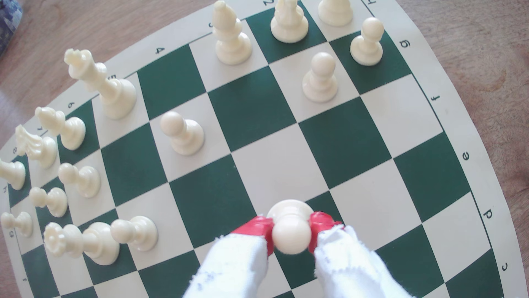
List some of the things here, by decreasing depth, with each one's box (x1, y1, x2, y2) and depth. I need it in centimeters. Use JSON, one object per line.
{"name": "green and white chessboard", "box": [0, 0, 528, 298], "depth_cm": 17.5}
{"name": "white chess knight", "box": [64, 49, 136, 120], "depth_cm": 17.4}

